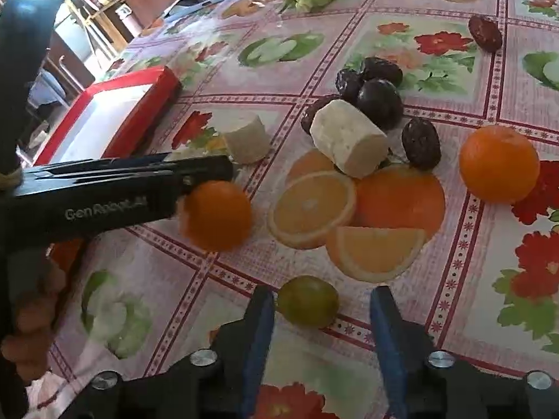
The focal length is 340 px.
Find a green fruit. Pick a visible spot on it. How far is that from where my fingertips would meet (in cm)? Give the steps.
Where the fingertips would meet: pixel (320, 301), depth ≈ 12.9 cm
Green fruit: pixel (307, 299), depth ≈ 13.1 cm
Forward = object depth − fingertip depth = 13.1 − 12.9 = 0.2 cm
Right of the fingertips ≈ -0.5 cm
Down from the fingertips ≈ 0.0 cm
Distance = √(forward² + right² + down²) = √(0.2² + (-0.5)² + 0.0²) = 0.5 cm
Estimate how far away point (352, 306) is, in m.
0.139
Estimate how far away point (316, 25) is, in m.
0.269
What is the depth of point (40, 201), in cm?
8.5
